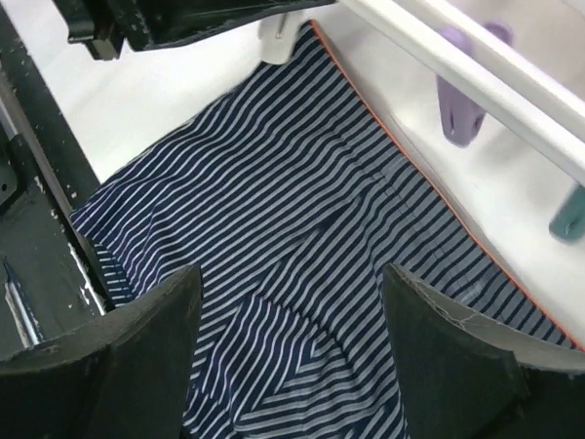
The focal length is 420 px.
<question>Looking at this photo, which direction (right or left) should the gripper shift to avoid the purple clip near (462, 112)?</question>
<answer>left</answer>
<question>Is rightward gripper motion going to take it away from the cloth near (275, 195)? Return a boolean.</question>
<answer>true</answer>
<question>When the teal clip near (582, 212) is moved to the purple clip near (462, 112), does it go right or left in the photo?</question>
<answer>left</answer>
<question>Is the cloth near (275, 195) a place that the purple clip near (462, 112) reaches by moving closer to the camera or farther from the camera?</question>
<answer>farther</answer>
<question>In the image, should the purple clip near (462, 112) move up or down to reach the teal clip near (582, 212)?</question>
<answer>down</answer>
